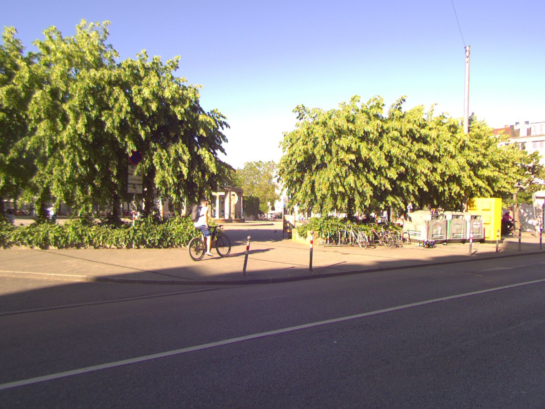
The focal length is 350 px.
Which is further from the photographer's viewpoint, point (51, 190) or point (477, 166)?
point (477, 166)

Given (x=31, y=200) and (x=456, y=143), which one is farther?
(x=456, y=143)

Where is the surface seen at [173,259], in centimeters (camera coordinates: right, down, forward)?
(-301, 160, 1049)

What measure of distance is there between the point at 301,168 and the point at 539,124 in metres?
73.9

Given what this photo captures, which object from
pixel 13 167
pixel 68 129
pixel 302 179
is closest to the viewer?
pixel 68 129

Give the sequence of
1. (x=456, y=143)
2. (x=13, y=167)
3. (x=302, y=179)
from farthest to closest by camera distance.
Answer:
(x=456, y=143)
(x=302, y=179)
(x=13, y=167)

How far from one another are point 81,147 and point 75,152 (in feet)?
0.93

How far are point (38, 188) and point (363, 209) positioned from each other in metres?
13.6

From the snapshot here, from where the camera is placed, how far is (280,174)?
59.1 feet

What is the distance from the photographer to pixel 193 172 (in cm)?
1364

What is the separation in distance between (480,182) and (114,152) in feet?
61.4

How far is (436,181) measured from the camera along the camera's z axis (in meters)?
18.5

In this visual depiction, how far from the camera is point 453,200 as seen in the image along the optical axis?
20317mm

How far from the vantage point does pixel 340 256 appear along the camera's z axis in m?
12.1

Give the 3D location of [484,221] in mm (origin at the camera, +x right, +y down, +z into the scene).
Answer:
(11922, 940, 20024)

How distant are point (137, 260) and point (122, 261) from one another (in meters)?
0.42

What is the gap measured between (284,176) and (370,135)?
436cm

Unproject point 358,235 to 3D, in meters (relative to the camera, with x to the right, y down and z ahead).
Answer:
(3.80, 1.31, 15.62)

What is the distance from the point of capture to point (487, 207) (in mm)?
19884

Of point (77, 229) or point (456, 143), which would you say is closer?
point (77, 229)

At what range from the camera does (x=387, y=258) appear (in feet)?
39.1

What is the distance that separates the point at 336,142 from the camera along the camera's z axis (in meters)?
16.0

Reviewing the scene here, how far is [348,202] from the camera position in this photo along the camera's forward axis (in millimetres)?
19406
